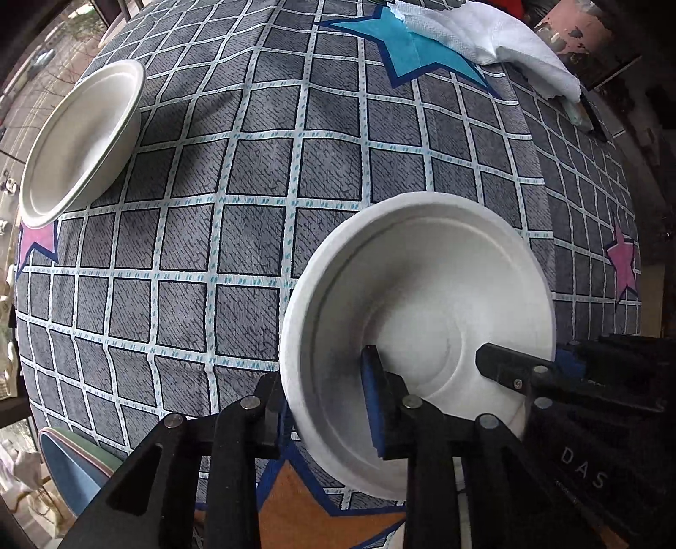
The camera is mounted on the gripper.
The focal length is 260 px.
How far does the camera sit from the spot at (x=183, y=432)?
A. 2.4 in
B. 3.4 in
A.
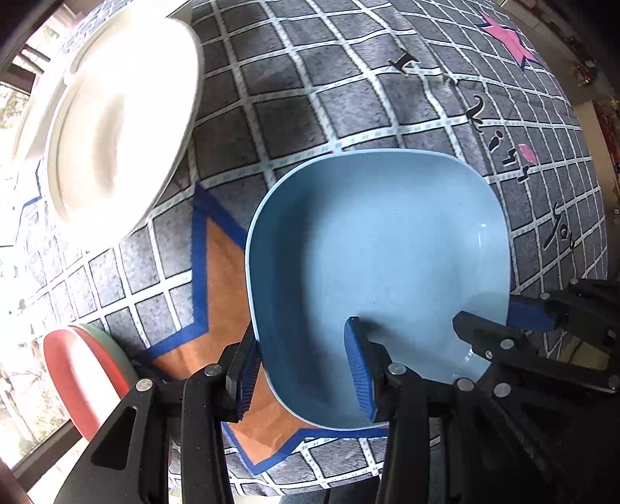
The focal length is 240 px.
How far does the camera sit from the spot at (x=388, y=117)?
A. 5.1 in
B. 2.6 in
A.
